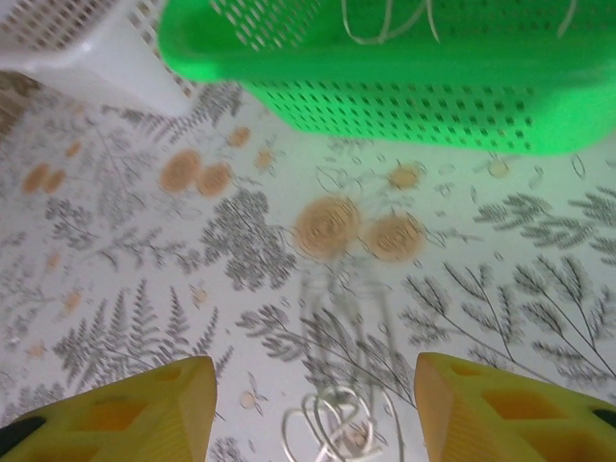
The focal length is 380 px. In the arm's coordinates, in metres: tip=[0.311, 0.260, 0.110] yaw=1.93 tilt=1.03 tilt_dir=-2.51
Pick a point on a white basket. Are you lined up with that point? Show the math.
White basket: at (89, 48)
Going straight down, the gripper lands at: (399, 406)
Error right in the picture ≈ -0.134 m
Error up in the picture ≈ 0.192 m
Picture right, in the arm's axes = (cos(yaw), sin(yaw)) = (cos(1.93), sin(1.93)) = (-0.352, 0.936)
Picture up, in the arm's axes = (-sin(yaw), cos(yaw)) = (-0.936, -0.352)
Move = error right · picture right + error up · picture up = -0.134 · (-0.352, 0.936) + 0.192 · (-0.936, -0.352) = (-0.133, -0.193) m
Goal = tip + move = (0.311, 0.260) + (-0.133, -0.193) = (0.178, 0.067) m
Length of the move = √((-0.133)² + (-0.193)²) = 0.234 m
Lined up (within 0.02 m)? 0.234 ≥ 0.02, so no
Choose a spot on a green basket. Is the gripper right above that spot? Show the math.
Green basket: at (460, 82)
Going straight down, the gripper lands at: (399, 406)
Error right in the picture ≈ 0.052 m
Error up in the picture ≈ 0.082 m
Picture right, in the arm's axes = (cos(yaw), sin(yaw)) = (cos(1.93), sin(1.93)) = (-0.352, 0.936)
Picture up, in the arm's axes = (-sin(yaw), cos(yaw)) = (-0.936, -0.352)
Move = error right · picture right + error up · picture up = 0.052 · (-0.352, 0.936) + 0.082 · (-0.936, -0.352) = (-0.095, 0.020) m
Goal = tip + move = (0.311, 0.260) + (-0.095, 0.020) = (0.216, 0.280) m
Length of the move = √((-0.095)² + 0.020²) = 0.097 m
Lined up (within 0.02 m)? 0.097 ≥ 0.02, so no
